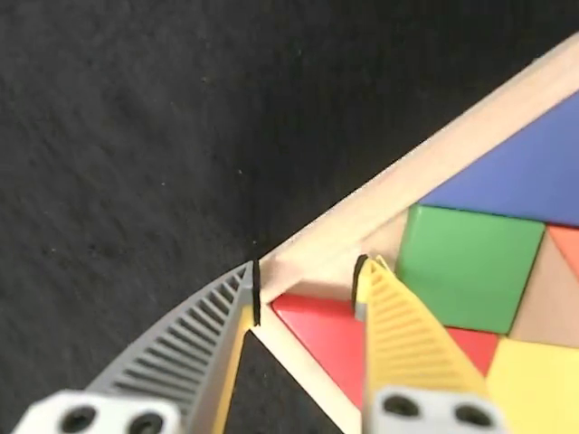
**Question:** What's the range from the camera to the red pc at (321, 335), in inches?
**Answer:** Approx. 4.8 inches

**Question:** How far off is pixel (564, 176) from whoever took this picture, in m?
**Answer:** Approx. 0.106 meters

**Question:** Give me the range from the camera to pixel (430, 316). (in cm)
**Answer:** Approx. 9.8 centimeters

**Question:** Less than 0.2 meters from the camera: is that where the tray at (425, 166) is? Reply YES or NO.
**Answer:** YES

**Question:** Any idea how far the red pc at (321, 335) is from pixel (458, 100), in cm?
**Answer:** Approx. 7.5 centimeters

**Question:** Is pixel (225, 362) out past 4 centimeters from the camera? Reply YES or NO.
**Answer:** YES

